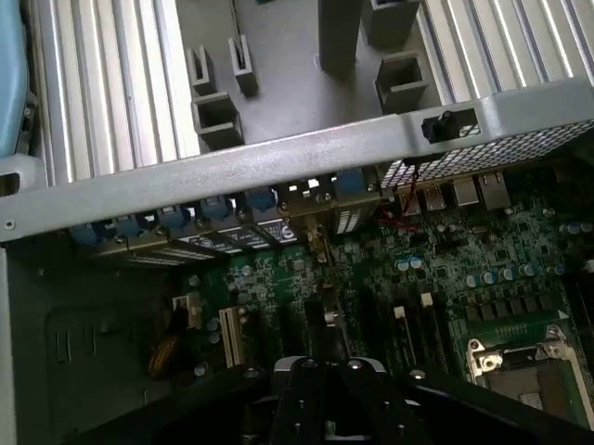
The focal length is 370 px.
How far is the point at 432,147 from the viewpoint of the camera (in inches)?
5.13

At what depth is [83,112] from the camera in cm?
33.0

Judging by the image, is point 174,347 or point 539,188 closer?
point 174,347

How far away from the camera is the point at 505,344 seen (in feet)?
0.833

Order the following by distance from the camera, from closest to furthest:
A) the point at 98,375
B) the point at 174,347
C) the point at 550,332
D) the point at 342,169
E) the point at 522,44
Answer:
the point at 342,169 < the point at 98,375 < the point at 174,347 < the point at 550,332 < the point at 522,44

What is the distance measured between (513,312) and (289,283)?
0.161 meters

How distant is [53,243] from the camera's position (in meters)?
0.161

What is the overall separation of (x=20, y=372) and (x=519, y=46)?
406 millimetres

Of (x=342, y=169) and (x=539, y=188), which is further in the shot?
(x=539, y=188)

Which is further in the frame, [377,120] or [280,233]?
[280,233]

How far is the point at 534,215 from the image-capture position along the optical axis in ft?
0.876

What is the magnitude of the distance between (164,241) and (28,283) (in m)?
0.056

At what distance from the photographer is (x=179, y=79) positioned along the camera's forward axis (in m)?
0.330

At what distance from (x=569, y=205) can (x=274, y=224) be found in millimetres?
227

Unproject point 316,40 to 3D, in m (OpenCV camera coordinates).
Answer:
(0.017, -0.165, 0.321)

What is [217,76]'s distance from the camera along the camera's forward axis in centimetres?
32.3

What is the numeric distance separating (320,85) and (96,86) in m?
0.207

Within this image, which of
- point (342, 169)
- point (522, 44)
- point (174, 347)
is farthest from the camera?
point (522, 44)

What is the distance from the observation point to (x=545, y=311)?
0.255 metres

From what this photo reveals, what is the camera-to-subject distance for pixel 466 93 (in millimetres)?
311

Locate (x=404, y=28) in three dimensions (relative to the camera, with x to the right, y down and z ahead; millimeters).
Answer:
(91, -168, 305)

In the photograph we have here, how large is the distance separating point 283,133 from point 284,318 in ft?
0.500

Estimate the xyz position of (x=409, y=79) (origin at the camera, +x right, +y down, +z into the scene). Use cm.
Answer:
(8.9, -11.6, 28.6)
